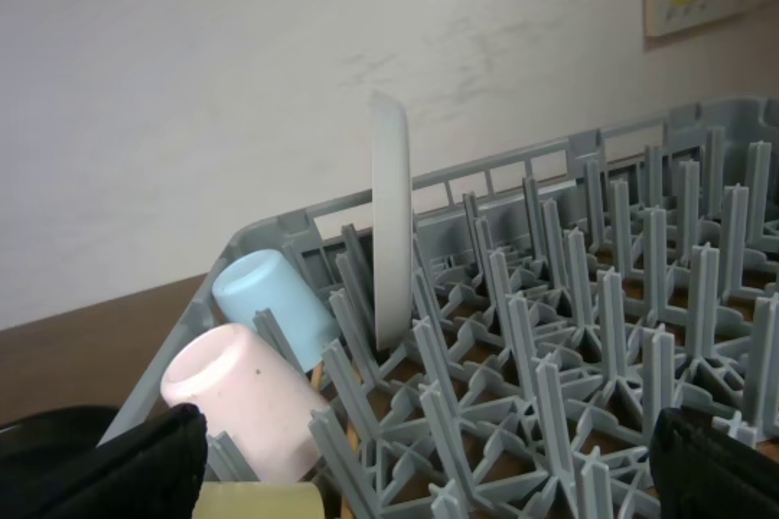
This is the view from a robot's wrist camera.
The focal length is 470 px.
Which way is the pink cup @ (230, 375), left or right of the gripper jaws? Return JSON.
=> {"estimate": "left"}
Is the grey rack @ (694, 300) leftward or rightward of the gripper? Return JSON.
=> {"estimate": "right"}
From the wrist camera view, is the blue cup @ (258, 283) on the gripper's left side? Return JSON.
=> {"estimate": true}
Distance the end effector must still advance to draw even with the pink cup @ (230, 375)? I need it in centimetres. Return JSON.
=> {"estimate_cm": 13.2}
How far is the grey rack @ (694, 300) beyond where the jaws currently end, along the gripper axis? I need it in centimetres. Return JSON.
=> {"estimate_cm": 17.8}
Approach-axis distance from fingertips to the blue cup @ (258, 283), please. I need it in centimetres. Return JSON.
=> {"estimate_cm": 22.9}
